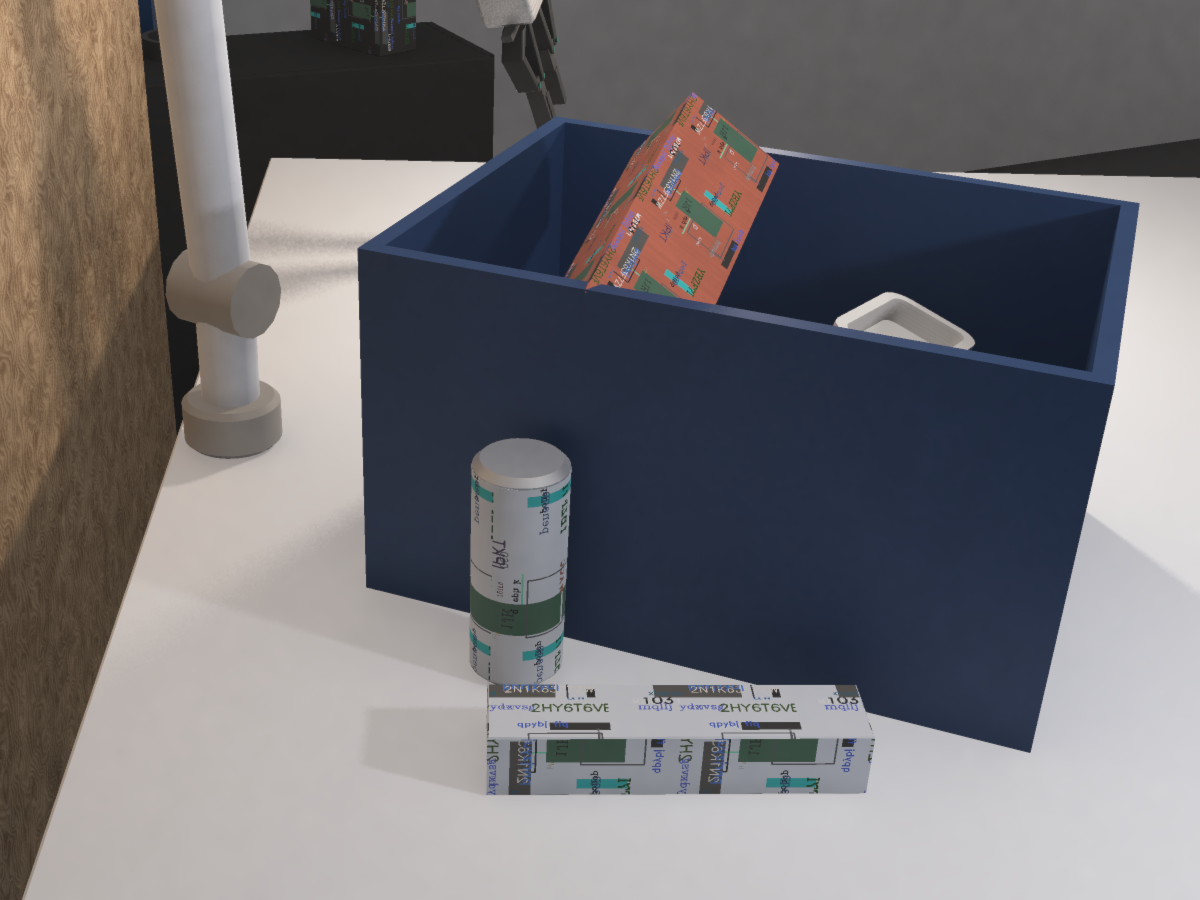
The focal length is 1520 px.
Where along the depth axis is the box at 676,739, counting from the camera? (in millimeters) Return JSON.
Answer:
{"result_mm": 762}
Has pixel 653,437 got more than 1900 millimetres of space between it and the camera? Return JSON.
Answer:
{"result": false}
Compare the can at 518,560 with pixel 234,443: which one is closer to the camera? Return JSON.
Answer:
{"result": "can at 518,560"}
